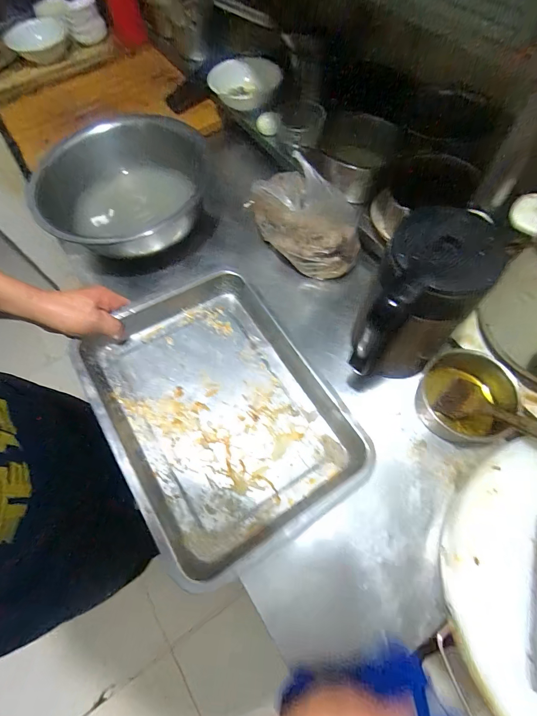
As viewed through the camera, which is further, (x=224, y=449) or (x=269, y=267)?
(x=269, y=267)

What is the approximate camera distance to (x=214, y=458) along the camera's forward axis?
0.483m

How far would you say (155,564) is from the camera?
1213mm

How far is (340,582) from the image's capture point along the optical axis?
46.5 centimetres

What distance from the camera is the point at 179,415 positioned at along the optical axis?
0.504 metres

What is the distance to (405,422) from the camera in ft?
1.798

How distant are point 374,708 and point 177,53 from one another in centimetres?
146.9

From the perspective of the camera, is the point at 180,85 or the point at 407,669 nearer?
the point at 407,669

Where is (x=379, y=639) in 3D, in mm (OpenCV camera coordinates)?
(141, 356, 435)

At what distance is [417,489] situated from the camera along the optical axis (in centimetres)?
50.9

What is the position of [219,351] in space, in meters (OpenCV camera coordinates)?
(-0.080, -0.010, 0.555)

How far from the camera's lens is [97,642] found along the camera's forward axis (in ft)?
3.541

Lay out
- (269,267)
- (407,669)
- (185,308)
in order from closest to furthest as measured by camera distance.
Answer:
(407,669) → (185,308) → (269,267)

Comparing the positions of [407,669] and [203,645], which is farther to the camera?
[203,645]

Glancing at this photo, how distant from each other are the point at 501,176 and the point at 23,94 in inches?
50.65

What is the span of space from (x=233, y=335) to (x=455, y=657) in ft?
1.669

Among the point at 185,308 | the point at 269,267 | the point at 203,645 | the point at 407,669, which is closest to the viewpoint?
the point at 407,669

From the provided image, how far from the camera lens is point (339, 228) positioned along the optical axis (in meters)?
0.589

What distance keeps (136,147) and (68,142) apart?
18.3 centimetres

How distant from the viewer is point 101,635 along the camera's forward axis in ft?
3.583

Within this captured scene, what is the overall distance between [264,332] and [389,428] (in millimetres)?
254

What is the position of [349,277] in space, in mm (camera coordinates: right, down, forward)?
(160, -158, 676)

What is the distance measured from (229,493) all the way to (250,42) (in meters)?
1.014
